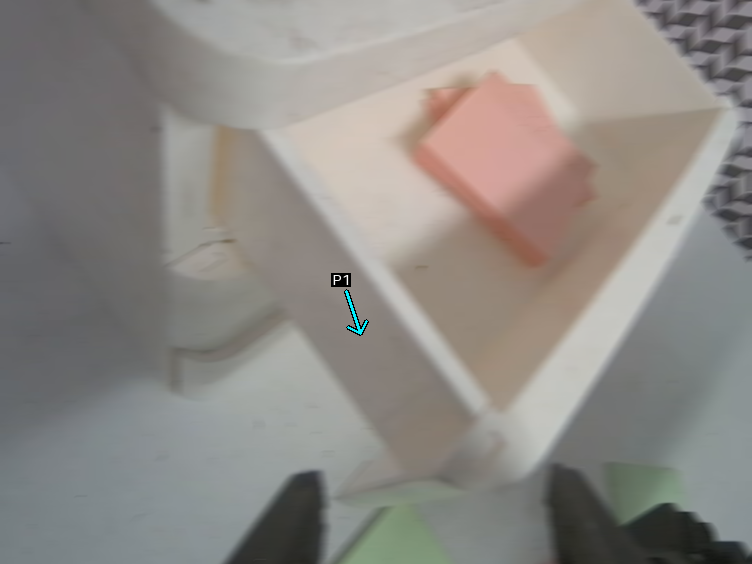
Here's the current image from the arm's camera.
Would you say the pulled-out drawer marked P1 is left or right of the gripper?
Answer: Left, no doubt.
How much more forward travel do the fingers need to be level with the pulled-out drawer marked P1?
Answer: 35 mm.
